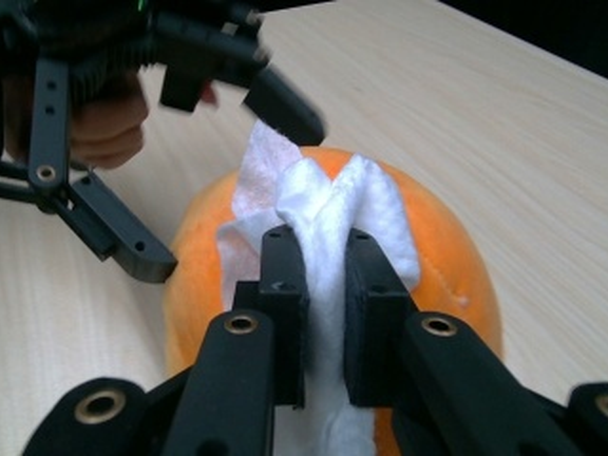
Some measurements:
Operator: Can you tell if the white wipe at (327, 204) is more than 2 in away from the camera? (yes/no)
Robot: Yes.
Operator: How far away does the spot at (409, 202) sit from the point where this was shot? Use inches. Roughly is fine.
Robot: Approx. 5 in.
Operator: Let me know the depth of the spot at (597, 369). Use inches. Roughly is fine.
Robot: Approx. 9 in.
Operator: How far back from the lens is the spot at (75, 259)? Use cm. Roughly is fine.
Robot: Approx. 25 cm.
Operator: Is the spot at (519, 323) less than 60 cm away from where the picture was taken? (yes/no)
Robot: Yes.
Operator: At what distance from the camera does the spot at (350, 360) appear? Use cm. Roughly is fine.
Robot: Approx. 8 cm.
